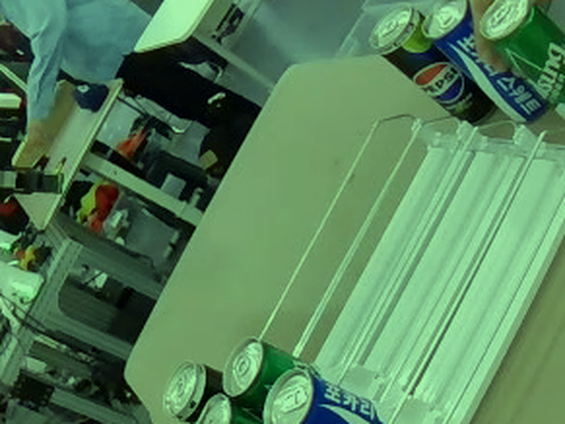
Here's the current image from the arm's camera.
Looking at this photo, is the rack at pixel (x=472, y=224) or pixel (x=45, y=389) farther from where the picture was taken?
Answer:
pixel (x=45, y=389)
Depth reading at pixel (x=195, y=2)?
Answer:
2.12 m
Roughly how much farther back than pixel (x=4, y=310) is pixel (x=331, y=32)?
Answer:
0.85 m
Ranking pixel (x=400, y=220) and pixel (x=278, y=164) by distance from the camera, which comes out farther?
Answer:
pixel (x=278, y=164)
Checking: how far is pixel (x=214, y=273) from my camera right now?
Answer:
1.02 m
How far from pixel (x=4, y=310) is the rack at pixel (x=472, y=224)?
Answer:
2.44 m
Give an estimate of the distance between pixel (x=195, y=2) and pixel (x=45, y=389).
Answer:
1.74 m
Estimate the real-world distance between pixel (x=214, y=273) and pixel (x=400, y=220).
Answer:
0.38 m
